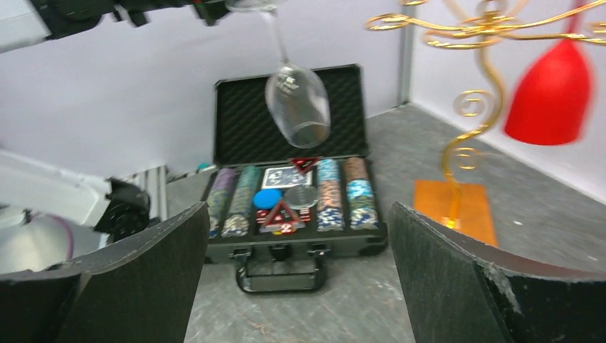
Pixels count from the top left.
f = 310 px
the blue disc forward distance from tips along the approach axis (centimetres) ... 23
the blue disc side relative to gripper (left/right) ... left
